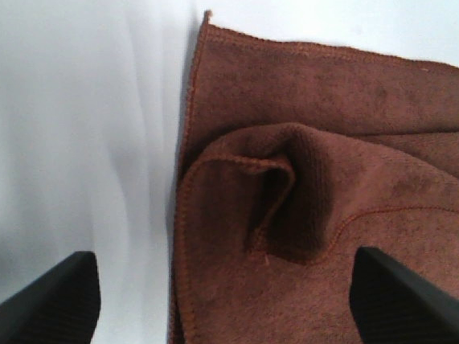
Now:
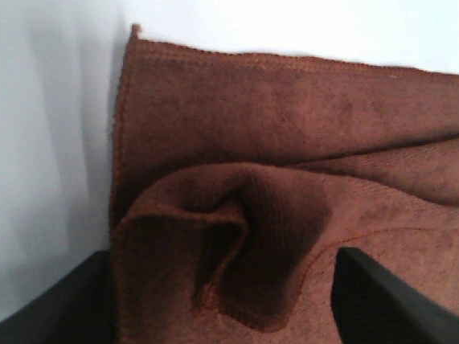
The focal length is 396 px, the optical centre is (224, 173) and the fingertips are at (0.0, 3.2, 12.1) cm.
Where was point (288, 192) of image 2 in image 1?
[328, 147]
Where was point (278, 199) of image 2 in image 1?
[319, 152]
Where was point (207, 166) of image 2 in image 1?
[261, 126]
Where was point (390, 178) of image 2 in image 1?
[423, 159]
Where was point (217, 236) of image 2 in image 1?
[267, 187]
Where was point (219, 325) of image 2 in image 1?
[266, 268]
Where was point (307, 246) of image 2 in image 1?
[344, 195]
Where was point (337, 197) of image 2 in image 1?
[371, 158]
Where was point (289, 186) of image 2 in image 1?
[329, 142]
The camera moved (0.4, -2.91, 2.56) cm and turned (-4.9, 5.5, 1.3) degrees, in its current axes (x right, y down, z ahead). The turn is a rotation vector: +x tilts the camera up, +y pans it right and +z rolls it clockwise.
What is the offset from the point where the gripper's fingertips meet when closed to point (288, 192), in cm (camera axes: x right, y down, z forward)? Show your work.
In image 1: (328, 147)
Lens distortion: small
Corrected for the turn = (328, 147) rotated by (4.9, -5.5, -1.3) degrees = (288, 112)
Disparity in y = 112 - 192 = -80 px
Pixels from centre = 112 - 173 = -61 px
Depth = (focal length * move down - pixels from centre * move ahead) / disparity = (396 * (-2.91) - (-61) * 2.56) / (-80) = (-1152.36 - (-156.16)) / (-80) = -996.2 / (-80) = 12.5 cm
Right of the camera = (x - centre x) * depth / focal length = (288 - 224) * 12.5 / 396 = 2.0 cm
Down from the camera = (y - centre y) * depth / focal length = (192 - 173) * 12.5 / 396 = 0.6 cm
From the fingertips = (right, down, depth) - fingertips = (2.0, 0.6, 12.5) - (0.0, 3.2, 12.1) = (2.0, -2.6, 0.4) cm
Between the fingers? no
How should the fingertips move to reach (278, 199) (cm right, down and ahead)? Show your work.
In image 1: (319, 152)
Lens distortion: small
Corrected for the turn = (319, 152) rotated by (4.9, -5.5, -1.3) degrees = (279, 117)
Disparity in y = 117 - 199 = -82 px
Pixels from centre = 117 - 173 = -56 px
Depth = (focal length * move down - pixels from centre * move ahead) / disparity = (396 * (-2.91) - (-56) * 2.56) / (-82) = (-1152.36 - (-143.36)) / (-82) = -1009 / (-82) = 12.3 cm
Right of the camera = (x - centre x) * depth / focal length = (278 - 224) * 12.3 / 396 = 1.7 cm
Down from the camera = (y - centre y) * depth / focal length = (199 - 173) * 12.3 / 396 = 0.8 cm
From the fingertips = (right, down, depth) - fingertips = (1.7, 0.8, 12.3) - (0.0, 3.2, 12.1) = (1.7, -2.4, 0.2) cm
Between the fingers? no
